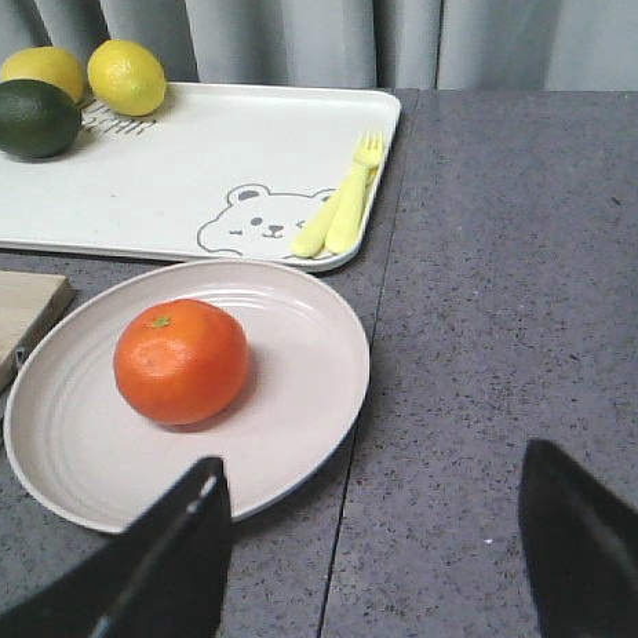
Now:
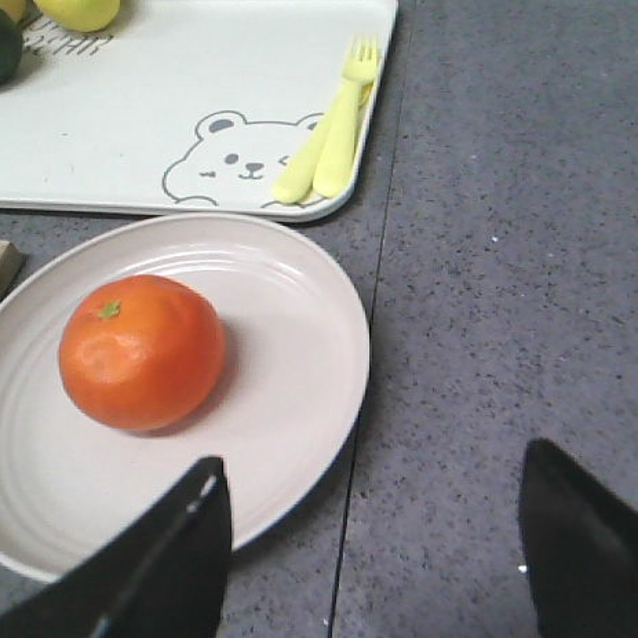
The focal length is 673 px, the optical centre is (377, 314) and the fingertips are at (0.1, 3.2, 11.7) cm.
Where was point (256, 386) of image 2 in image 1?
[272, 396]
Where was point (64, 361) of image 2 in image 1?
[120, 361]
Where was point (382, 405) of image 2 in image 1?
[376, 416]
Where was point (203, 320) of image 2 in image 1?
[235, 336]
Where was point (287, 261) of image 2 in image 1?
[302, 299]
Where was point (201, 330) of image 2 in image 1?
[234, 343]
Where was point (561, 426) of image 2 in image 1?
[525, 435]
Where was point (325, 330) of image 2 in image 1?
[332, 355]
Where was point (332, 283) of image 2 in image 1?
[341, 318]
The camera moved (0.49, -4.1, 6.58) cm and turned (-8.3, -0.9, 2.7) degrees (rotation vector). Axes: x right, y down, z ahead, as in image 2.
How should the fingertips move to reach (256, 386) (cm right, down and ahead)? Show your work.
In image 1: (272, 396)
Lens distortion: small
With the camera's turn undone = (272, 396) rotated by (8.3, 0.9, -2.7) degrees = (285, 303)
Shift in y = 303 - 386 = -83 px
Pixels from centre = 303 - 314 = -11 px
Depth = (focal length · move down - pixels from centre · move ahead) / shift = (673 · (-4.1) - (-11) · 6.58) / (-83) = (-2759.3 - (-72.38)) / (-83) = -2686.92 / (-83) = 32.4 cm
Right of the camera = (x - centre x) · depth / focal length = (256 - 377) · 32.4 / 673 = -5.8 cm
Down from the camera = (y - centre y) · depth / focal length = (386 - 314) · 32.4 / 673 = 3.5 cm
Offset = (right, down, depth) - fingertips = (-5.8, 3.5, 32.4) - (0.1, 3.2, 11.7) = (-5.9, 0.3, 20.7) cm
Between the fingers? no
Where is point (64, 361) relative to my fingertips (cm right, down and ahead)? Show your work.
In image 1: (120, 361)
Lens distortion: small
With the camera's turn undone = (120, 361) rotated by (8.3, 0.9, -2.7) degrees = (132, 275)
Shift in y = 275 - 361 = -86 px
Pixels from centre = 275 - 314 = -39 px
Depth = (focal length · move down - pixels from centre · move ahead) / shift = (673 · (-4.1) - (-39) · 6.58) / (-86) = (-2759.3 - (-256.62)) / (-86) = -2502.68 / (-86) = 29.1 cm
Right of the camera = (x - centre x) · depth / focal length = (64 - 377) · 29.1 / 673 = -13.5 cm
Down from the camera = (y - centre y) · depth / focal length = (361 - 314) · 29.1 / 673 = 2.0 cm
Offset = (right, down, depth) - fingertips = (-13.5, 2.0, 29.1) - (0.1, 3.2, 11.7) = (-13.6, -1.2, 17.4) cm
Between the fingers? no
